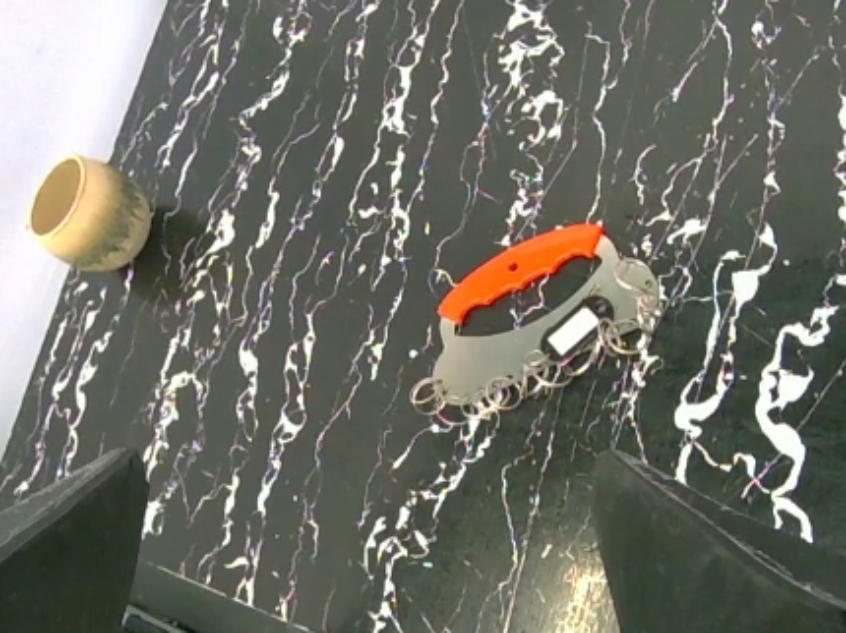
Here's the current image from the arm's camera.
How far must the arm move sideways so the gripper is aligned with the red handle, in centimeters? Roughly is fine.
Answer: 10 to the right
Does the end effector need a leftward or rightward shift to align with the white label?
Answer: right
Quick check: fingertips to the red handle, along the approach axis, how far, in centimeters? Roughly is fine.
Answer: 29
